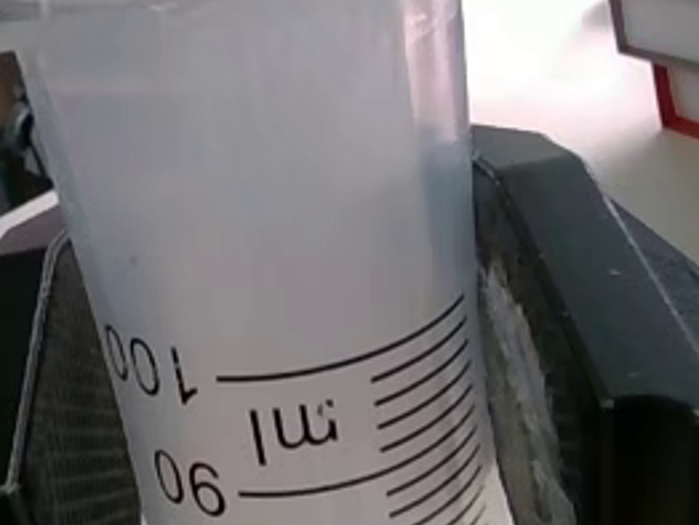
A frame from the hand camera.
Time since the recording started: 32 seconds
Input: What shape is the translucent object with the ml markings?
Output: Cylindrical, like a tube
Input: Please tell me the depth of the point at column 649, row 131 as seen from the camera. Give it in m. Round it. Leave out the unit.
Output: 0.52
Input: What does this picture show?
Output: A close-up of a translucent plastic tube with upside-down black millilitre markings, between the dark jaws of a gripper.
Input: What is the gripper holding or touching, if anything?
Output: A translucent tube with measuring marks
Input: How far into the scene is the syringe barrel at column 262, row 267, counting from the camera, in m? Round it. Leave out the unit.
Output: 0.07
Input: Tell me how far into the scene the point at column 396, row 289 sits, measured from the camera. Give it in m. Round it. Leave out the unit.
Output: 0.08
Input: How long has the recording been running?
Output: The recording has been running for 32 seconds.
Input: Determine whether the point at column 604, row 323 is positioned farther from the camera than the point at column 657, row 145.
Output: no
